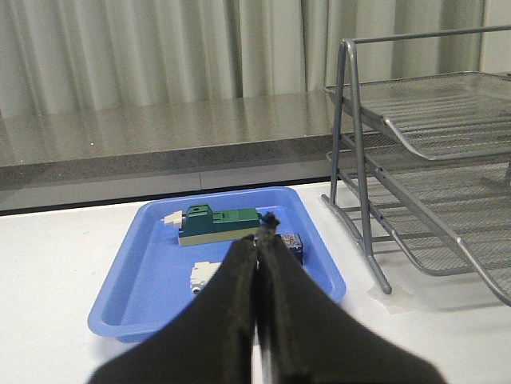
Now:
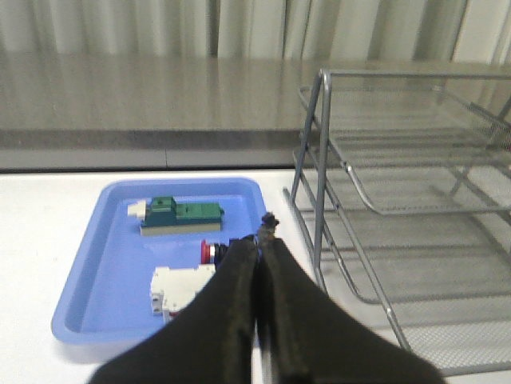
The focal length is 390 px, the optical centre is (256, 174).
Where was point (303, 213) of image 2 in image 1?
[348, 212]
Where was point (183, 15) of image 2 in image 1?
[207, 62]
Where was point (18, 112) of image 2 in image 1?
[58, 151]
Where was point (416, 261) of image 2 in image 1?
[482, 239]
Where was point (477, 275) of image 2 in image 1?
out of view
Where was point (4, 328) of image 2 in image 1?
[40, 336]
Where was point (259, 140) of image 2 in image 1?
[291, 150]
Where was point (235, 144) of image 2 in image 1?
[267, 157]
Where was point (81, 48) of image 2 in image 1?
[116, 105]
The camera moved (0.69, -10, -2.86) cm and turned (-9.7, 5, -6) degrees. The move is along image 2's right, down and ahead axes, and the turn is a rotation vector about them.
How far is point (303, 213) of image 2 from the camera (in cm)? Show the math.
Same point in image 1: (348, 212)
Lens distortion: small
With the camera's turn undone = (348, 212) rotated by (9.7, -5, 6) degrees = (311, 153)
Shift in y = 153 - 213 = -60 px
Pixels from centre = 153 - 174 = -21 px
Depth = (focal length * move down - pixels from centre * move ahead) / shift = (390 * (-10) - (-21) * (-2.86)) / (-60) = (-3900 - 60.06) / (-60) = -3960.06 / (-60) = 66.0 cm
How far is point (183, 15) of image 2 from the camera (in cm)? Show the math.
Same point in image 1: (207, 62)
Lens distortion: small
With the camera's turn undone = (207, 62) rotated by (9.7, -5, 6) degrees = (184, -23)
Shift in y = -23 - 15 = -38 px
Pixels from centre = -23 - 174 = -197 px
Depth = (focal length * move down - pixels from centre * move ahead) / shift = (390 * (-10) - (-197) * (-2.86)) / (-38) = (-3900 - 563.42) / (-38) = -4463.42 / (-38) = 117.5 cm
